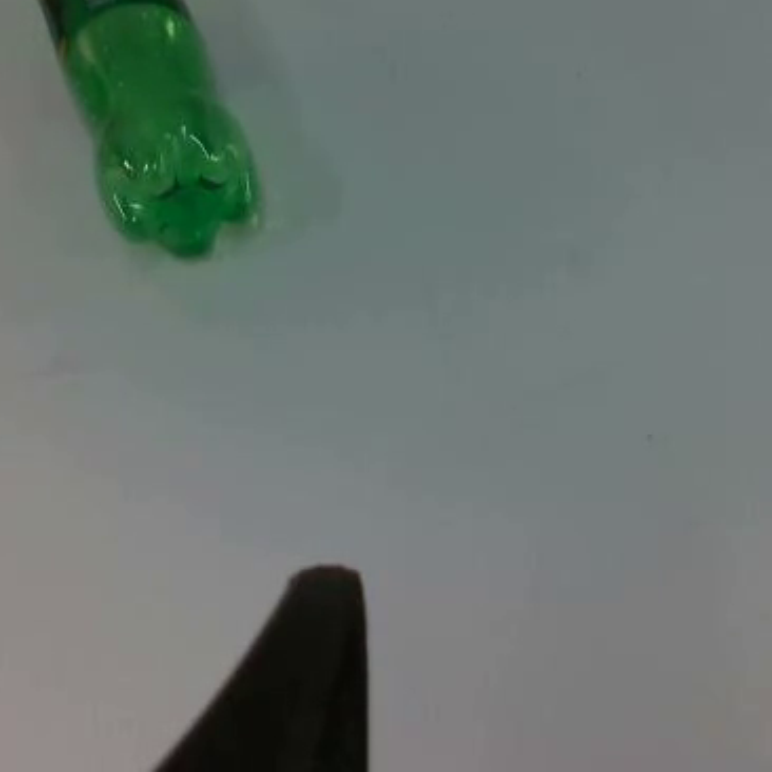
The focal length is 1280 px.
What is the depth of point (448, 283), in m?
0.515
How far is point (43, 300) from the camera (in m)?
0.517
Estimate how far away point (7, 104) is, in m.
0.592
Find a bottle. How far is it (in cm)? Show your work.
Pixel: (176, 165)
Edges: (70, 87), (196, 33)
Apparent span = √((196 − 70)² + (87 − 33)²) = 137 px
Real span ≈ 5.7 cm
Depth = focal length × real span / apparent span = 1280 × 5.7 / 137 = 53.3 cm
